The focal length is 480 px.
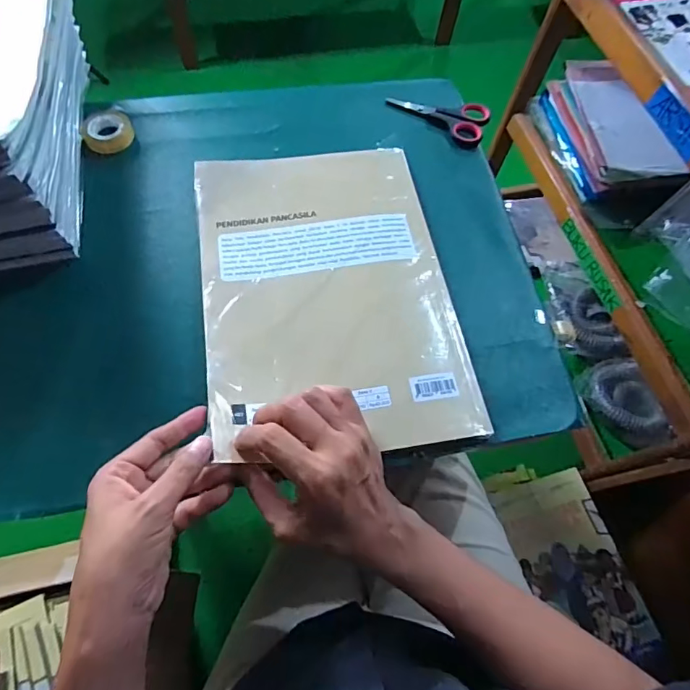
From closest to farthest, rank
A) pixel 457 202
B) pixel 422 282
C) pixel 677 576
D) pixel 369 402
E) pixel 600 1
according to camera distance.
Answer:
pixel 369 402 < pixel 422 282 < pixel 457 202 < pixel 600 1 < pixel 677 576

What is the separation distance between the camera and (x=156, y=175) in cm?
46.7

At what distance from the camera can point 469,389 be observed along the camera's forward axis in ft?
1.267

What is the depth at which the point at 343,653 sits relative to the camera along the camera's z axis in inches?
13.59

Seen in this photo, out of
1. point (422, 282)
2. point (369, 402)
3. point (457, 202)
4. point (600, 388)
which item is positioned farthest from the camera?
point (600, 388)

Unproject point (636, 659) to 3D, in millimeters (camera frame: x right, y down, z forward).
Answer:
(462, 497, 811)

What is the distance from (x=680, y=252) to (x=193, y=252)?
0.605 meters

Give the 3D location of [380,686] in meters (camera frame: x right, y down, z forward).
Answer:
(0.021, 0.210, 0.310)

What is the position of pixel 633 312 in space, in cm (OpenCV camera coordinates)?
(47.1, -5.6, 80.3)

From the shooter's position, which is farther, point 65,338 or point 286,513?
point 65,338

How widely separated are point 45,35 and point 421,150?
14.37 inches

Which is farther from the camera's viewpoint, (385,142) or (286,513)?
(385,142)

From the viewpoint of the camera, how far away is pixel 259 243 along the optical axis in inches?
16.87

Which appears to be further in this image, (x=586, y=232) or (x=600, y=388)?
(x=600, y=388)

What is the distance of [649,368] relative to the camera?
80.7 centimetres

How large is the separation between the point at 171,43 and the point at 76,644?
5.904 feet

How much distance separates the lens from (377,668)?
32.5 centimetres

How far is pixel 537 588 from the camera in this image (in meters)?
0.831

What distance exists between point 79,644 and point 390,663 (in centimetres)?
19.2

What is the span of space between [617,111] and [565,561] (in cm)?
76.4

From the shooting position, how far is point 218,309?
39.1 cm

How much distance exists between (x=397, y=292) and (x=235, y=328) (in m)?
0.141

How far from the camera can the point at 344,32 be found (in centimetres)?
170.6
